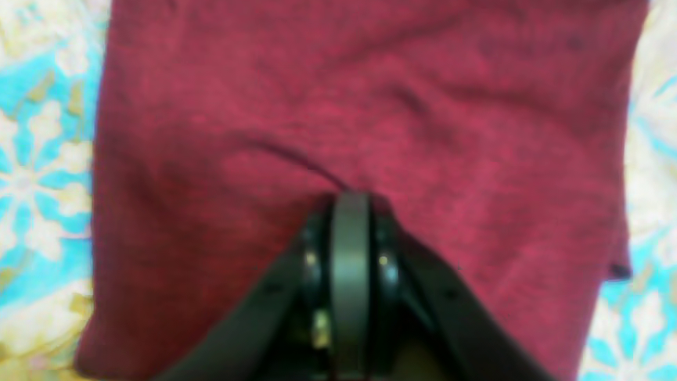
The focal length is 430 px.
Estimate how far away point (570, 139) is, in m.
0.168
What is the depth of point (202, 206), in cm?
16.3
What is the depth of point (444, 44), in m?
0.169
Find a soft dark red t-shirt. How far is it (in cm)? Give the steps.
Pixel: (422, 85)
Edges: (93, 175), (622, 178)
Span in pixels = √((622 − 93)² + (178 − 175)²) = 529 px
Real span ≈ 20.6 cm
Depth = focal length × real span ÷ span in pixels = 430 × 20.6 ÷ 529 = 16.7 cm
